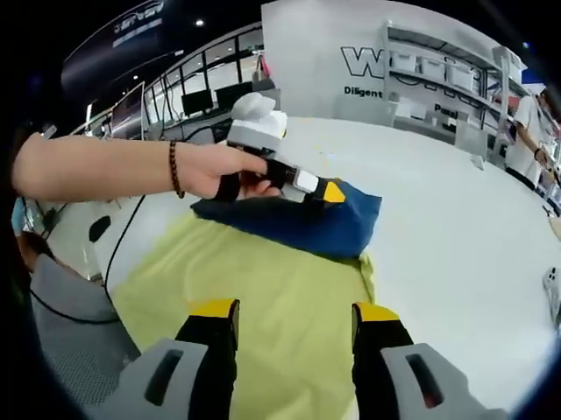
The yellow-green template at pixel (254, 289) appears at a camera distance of 20.5 cm.
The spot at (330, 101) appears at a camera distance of 221.4 cm.
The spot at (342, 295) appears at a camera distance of 19.0 cm.
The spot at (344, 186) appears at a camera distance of 34.9 cm.
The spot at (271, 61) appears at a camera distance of 197.1 cm.
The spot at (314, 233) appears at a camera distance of 26.3 cm.
